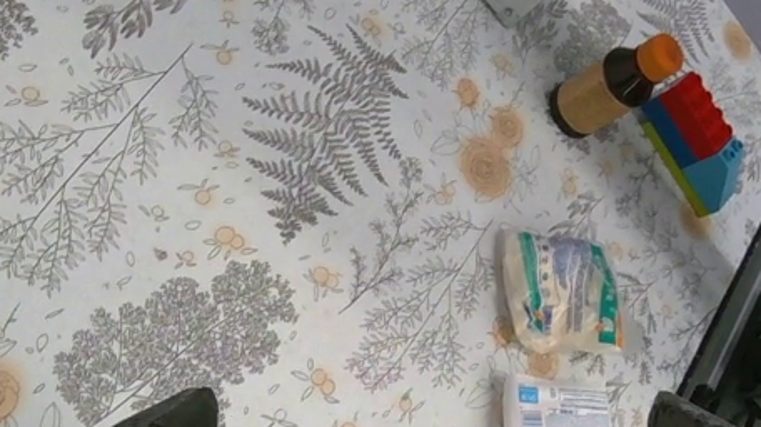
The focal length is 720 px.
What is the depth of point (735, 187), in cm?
65.9
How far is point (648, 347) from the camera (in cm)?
56.2
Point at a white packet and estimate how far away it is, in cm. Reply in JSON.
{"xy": [558, 412], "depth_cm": 47.7}
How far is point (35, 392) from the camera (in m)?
0.340
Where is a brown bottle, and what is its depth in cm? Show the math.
Position in the image: (611, 87)
Opposite edges: (555, 123), (679, 43)
Apparent size = √((679 − 555)² + (123 − 43)²) = 148 px
Actual size ≈ 10.5 cm
Distance = focal length × actual size / apparent size = 720 × 10.5 / 148 = 51.1 cm
